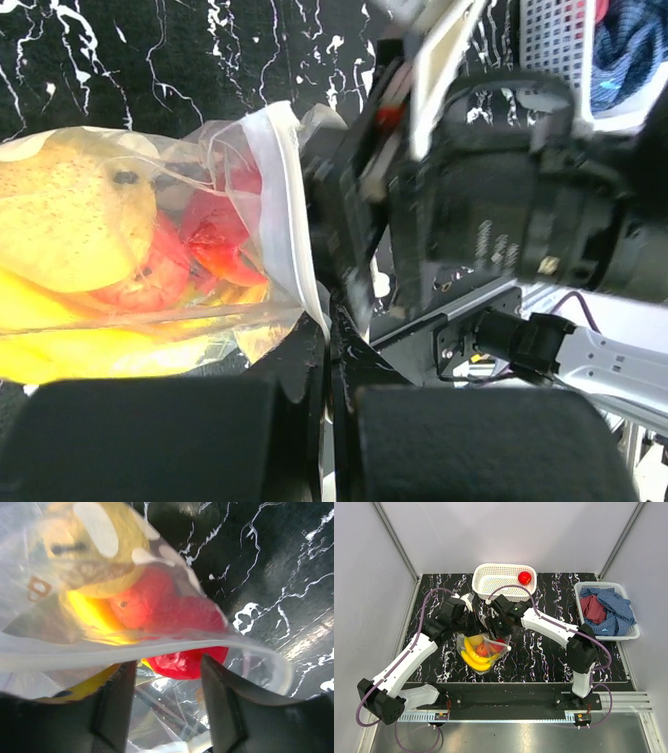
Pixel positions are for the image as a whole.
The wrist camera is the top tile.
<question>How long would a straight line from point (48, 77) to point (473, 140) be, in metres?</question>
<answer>0.270 m</answer>
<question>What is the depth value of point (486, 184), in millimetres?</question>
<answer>Approximately 137 mm.</answer>
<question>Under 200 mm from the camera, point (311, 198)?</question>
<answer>yes</answer>
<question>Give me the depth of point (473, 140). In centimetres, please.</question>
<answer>Point (473, 140) sits about 13.9 cm away.</answer>
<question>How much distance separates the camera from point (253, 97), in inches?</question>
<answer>13.5 in from the camera.</answer>
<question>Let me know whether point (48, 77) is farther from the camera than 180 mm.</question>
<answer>yes</answer>
